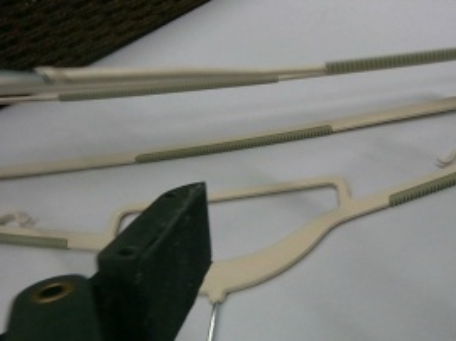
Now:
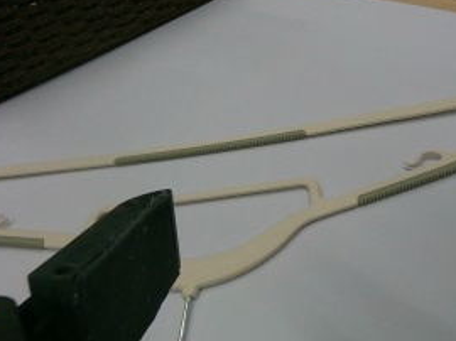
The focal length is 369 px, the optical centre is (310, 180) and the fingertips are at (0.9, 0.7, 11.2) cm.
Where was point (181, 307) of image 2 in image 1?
[208, 312]
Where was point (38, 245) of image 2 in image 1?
[61, 245]
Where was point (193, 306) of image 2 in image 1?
[220, 311]
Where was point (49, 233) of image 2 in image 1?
[74, 233]
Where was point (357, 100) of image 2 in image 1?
[384, 93]
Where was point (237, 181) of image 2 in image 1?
[262, 179]
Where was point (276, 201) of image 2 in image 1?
[303, 201]
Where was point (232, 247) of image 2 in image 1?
[259, 249]
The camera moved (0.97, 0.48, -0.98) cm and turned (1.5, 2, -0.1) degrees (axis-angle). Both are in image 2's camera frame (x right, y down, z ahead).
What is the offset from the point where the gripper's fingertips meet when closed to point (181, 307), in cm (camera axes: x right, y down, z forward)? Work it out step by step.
Match in image 1: (208, 312)
Lens distortion: small
Corrected for the turn = (208, 312) rotated by (-1.5, -2, 0.1) degrees = (193, 324)
Disparity in y = 324 - 307 = 17 px
Pixels from centre = 324 - 180 = 144 px
Depth = (focal length * move down - pixels from centre * move ahead) / disparity = (369 * 0.48 - 144 * (-0.98)) / 17 = (177.12 - (-141.12)) / 17 = 318.24 / 17 = 18.7 cm
Right of the camera = (x - centre x) * depth / focal length = (181 - 310) * 18.7 / 369 = -6.5 cm
Down from the camera = (y - centre y) * depth / focal length = (307 - 180) * 18.7 / 369 = 6.4 cm
From the fingertips = (right, down, depth) - fingertips = (-6.5, 6.4, 18.7) - (0.9, 0.7, 11.2) = (-7.4, 5.7, 7.5) cm
Between the fingers? no
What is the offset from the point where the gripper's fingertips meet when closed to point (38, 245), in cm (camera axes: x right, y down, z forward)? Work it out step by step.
Match in image 1: (61, 245)
Lens distortion: small
Corrected for the turn = (61, 245) rotated by (-1.5, -2, 0.1) degrees = (40, 256)
Disparity in y = 256 - 245 = 11 px
Pixels from centre = 256 - 180 = 76 px
Depth = (focal length * move down - pixels from centre * move ahead) / disparity = (369 * 0.48 - 76 * (-0.98)) / 11 = (177.12 - (-74.48)) / 11 = 251.6 / 11 = 22.9 cm
Right of the camera ~ -17.1 cm
Down from the camera ~ 4.1 cm
From the fingertips = (right, down, depth) - fingertips = (-17.1, 4.1, 22.9) - (0.9, 0.7, 11.2) = (-18.0, 3.4, 11.7) cm
Between the fingers? no
